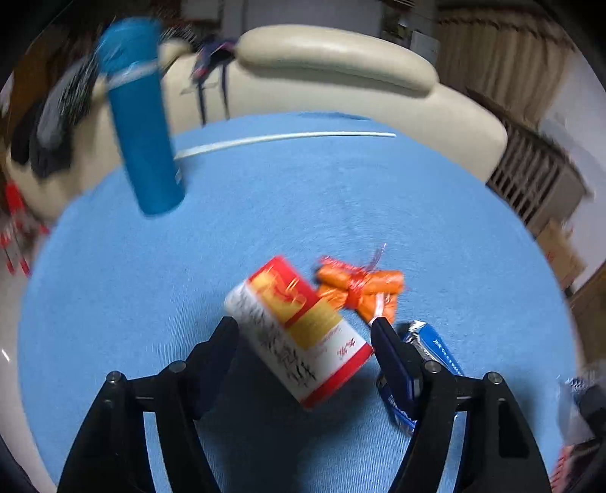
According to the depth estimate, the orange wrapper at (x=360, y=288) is 169 mm from the camera.
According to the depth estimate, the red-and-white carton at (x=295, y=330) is 126 mm from the camera.
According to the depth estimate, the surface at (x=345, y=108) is 494 mm from the camera.
